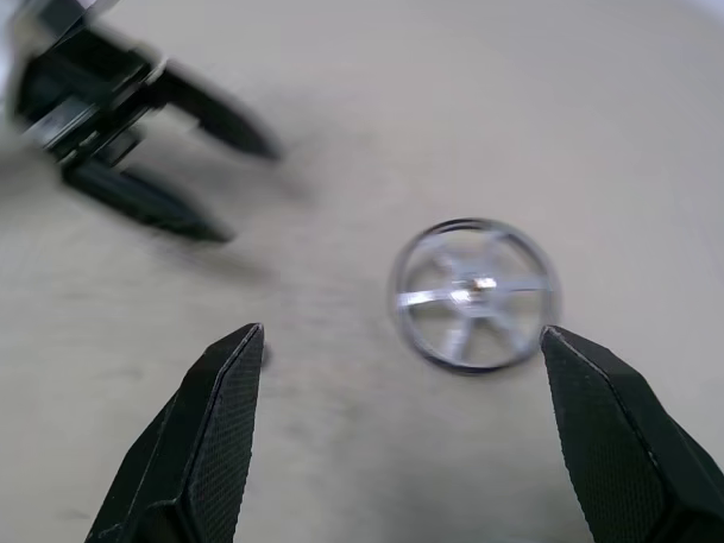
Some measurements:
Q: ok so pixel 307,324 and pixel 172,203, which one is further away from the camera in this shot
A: Pixel 307,324 is the farther one.
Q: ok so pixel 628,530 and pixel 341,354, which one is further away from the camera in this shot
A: Pixel 341,354 is the farther one.
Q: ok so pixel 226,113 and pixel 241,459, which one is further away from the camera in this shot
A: Pixel 226,113 is the farther one.
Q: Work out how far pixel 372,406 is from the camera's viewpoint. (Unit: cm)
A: Looks like 21.7 cm.
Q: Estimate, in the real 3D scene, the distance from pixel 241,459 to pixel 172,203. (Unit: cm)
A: My estimate is 14.8 cm.
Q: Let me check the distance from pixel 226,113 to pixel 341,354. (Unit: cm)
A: Estimated: 13.6 cm.
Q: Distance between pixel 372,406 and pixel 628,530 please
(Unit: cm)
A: The distance is about 15.3 cm.
